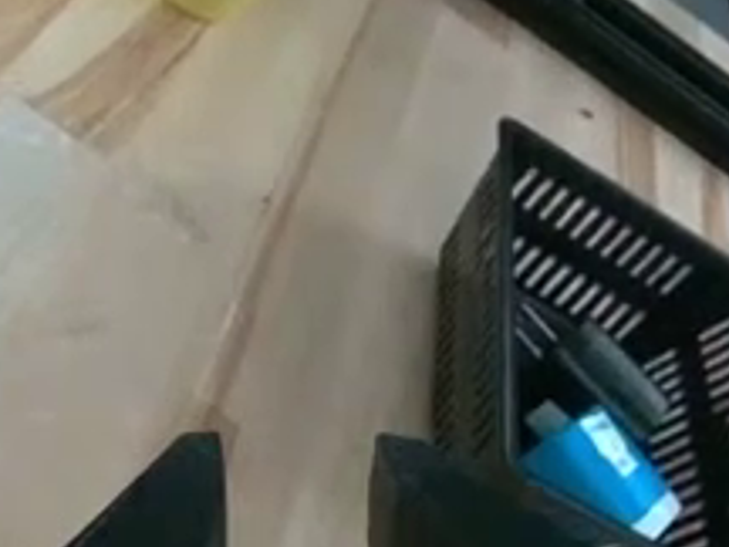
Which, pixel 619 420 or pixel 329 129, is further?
pixel 329 129

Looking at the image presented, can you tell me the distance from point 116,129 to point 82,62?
0.096 feet

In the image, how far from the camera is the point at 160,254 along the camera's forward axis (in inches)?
12.49

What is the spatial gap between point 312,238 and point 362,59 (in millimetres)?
125

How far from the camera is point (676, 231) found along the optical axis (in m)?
0.402

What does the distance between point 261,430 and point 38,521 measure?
75 mm

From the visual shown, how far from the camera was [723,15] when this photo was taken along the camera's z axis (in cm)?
354.7

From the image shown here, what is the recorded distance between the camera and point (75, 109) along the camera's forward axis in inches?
13.18

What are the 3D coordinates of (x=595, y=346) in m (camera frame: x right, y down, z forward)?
(0.074, 0.024, 0.373)

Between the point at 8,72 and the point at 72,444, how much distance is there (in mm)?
129

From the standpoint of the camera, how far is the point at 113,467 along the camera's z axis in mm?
261

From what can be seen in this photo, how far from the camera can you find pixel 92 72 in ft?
1.153

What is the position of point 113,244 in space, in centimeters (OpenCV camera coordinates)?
(-7.2, -0.8, 30.8)

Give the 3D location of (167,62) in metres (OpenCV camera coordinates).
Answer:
(-0.070, -0.074, 0.380)

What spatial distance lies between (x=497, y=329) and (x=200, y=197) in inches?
4.03

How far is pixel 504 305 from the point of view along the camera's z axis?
1.020 feet

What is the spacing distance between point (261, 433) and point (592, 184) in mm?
161

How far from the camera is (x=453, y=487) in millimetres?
91

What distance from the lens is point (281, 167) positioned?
380mm
